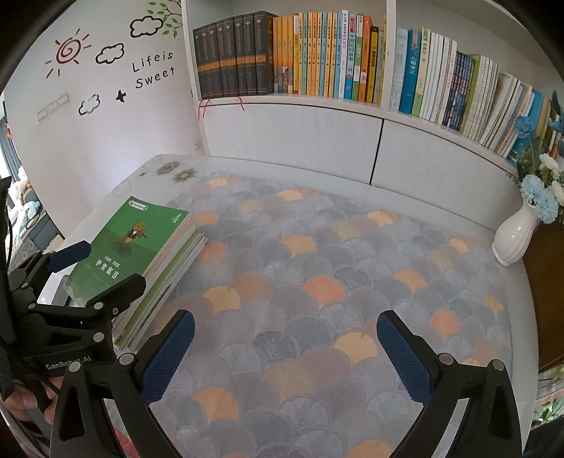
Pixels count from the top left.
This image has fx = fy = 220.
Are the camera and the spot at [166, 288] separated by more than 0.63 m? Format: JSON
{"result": false}
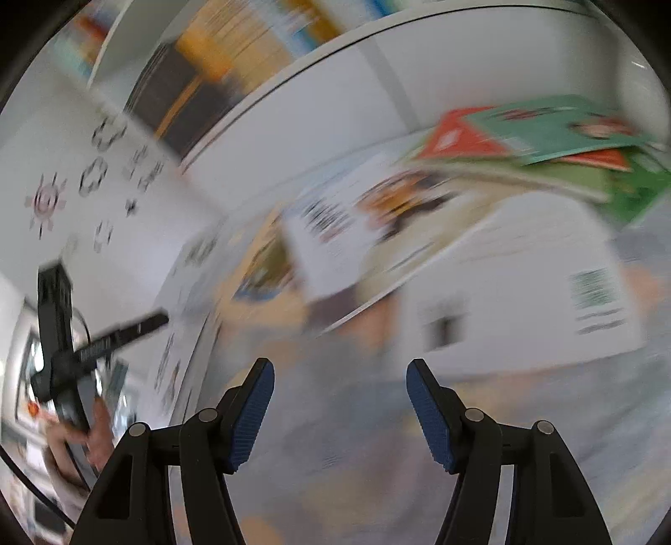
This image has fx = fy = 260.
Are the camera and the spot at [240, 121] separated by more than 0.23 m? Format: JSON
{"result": true}
